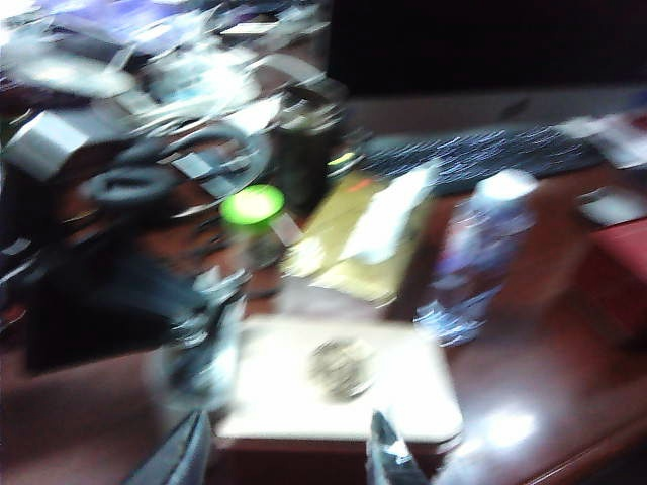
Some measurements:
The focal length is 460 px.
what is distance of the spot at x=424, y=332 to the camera The spot at x=424, y=332 sits 36.1 cm from the camera.
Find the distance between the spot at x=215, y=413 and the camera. The spot at x=215, y=413 sits 29.2 cm from the camera.
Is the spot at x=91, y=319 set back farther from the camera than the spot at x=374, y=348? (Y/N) N
